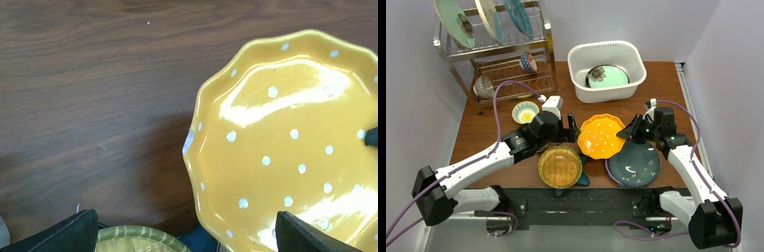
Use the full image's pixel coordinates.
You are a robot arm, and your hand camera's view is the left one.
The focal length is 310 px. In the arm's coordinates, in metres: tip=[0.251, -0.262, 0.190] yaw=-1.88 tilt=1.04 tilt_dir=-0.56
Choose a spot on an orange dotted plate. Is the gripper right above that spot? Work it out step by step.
Orange dotted plate: at (300, 146)
Where the gripper would land: (126, 216)
Offset right in the image ~ 0.118 m
Offset up in the image ~ 0.057 m
Image right, in the arm's axes = (cos(yaw), sin(yaw)) = (cos(-1.88), sin(-1.88)) = (-0.304, -0.953)
Image up, in the arm's axes = (-sin(yaw), cos(yaw)) = (0.953, -0.304)
Move = offset right * image right + offset up * image up = 0.118 * (-0.304, -0.953) + 0.057 * (0.953, -0.304) = (0.018, -0.130) m
New position = tip + move = (0.251, -0.262) + (0.018, -0.130) = (0.269, -0.392) m
Distance to move = sqrt(0.018**2 + (-0.130)**2) = 0.131 m
Lined up (within 0.02 m)? 0.131 >= 0.02, so no
